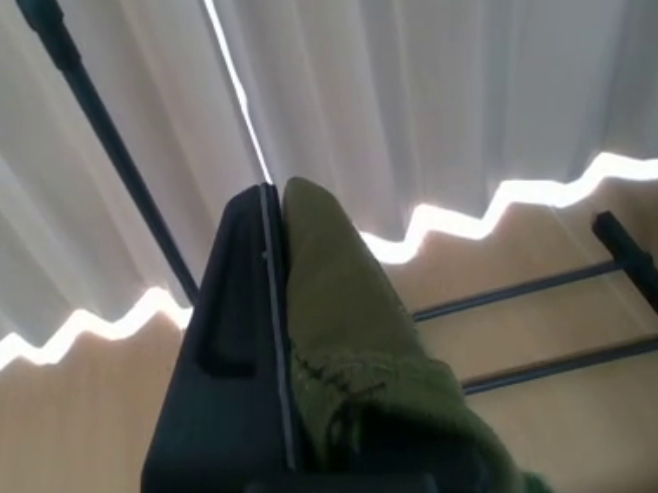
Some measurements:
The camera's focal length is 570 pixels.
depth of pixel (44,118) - 84.4 cm
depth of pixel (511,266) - 118.4 cm
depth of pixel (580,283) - 113.8 cm
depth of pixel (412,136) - 106.1 cm
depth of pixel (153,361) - 116.8 cm
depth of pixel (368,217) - 117.6 cm
